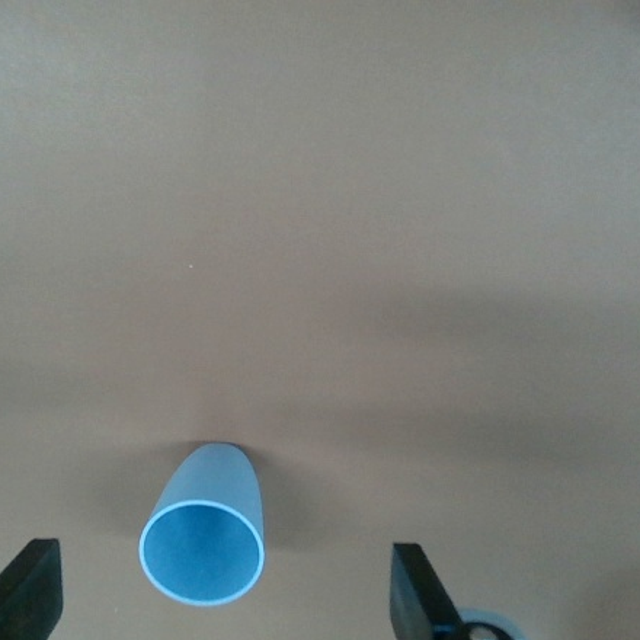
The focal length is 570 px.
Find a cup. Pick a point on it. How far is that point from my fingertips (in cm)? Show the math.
Where the fingertips would meet: pixel (231, 556), depth ≈ 16.4 cm
Cup: pixel (201, 544), depth ≈ 40.6 cm
Forward = object depth − fingertip depth = 40.6 − 16.4 = 24.2 cm
Right of the fingertips ≈ -3.8 cm
Down from the fingertips ≈ 8.0 cm
Straight-line distance = √(forward² + right² + down²) = √(24.2² + (-3.8)² + 8.0²) = 25.8 cm
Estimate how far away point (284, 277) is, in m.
0.40
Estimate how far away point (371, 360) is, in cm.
41.8
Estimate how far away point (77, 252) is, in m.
0.40
